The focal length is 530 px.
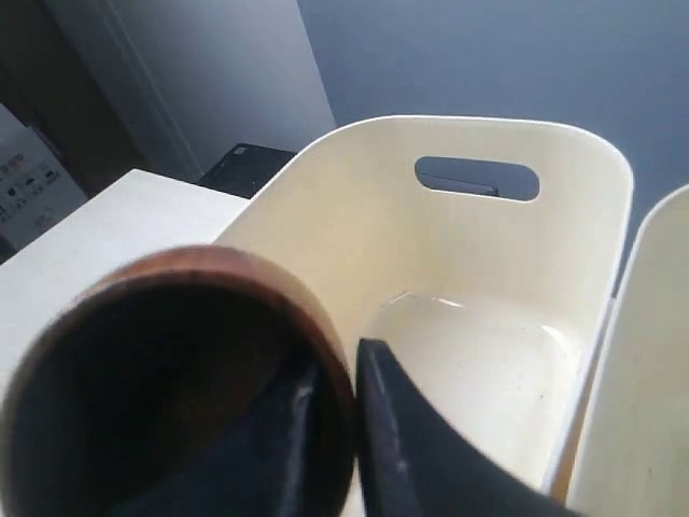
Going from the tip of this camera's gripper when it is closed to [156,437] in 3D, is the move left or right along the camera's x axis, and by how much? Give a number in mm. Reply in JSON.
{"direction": "left", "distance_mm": 47}

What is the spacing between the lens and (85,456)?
125mm

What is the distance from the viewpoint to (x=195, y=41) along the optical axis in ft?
4.00

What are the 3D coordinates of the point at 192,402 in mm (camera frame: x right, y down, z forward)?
(-40, 44, 140)

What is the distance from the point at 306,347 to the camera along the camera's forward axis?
4.24 inches

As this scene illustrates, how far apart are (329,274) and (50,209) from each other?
131.4 cm

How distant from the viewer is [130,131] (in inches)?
69.50

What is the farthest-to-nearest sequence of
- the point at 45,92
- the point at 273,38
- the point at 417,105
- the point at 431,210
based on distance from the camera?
1. the point at 45,92
2. the point at 273,38
3. the point at 417,105
4. the point at 431,210

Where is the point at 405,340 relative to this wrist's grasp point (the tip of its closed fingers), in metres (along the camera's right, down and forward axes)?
(0.044, 0.041, 0.251)

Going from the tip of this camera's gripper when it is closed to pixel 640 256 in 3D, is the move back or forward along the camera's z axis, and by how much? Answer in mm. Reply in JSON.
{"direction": "forward", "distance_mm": 72}

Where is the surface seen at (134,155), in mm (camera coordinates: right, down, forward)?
(-696, -269, 1779)

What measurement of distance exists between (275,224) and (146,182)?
0.44 meters

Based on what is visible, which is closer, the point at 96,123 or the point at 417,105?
the point at 417,105

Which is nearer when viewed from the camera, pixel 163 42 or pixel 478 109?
pixel 478 109

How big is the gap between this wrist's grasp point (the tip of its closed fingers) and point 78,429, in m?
0.06

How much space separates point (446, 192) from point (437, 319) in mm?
95

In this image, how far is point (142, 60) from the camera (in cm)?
142.6

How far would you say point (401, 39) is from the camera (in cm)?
73.0

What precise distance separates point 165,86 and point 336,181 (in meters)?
1.25

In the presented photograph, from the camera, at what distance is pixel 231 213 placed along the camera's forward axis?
1.862 feet

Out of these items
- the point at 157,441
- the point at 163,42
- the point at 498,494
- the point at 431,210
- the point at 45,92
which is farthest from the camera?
the point at 45,92

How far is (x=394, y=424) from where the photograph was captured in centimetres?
8.2

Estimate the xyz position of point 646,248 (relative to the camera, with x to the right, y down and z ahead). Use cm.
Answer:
(11.2, 0.4, 19.7)

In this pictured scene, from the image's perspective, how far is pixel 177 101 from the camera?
1.45 metres

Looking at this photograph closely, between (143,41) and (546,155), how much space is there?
1.32 metres

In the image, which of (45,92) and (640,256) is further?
(45,92)

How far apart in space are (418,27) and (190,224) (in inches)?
15.45
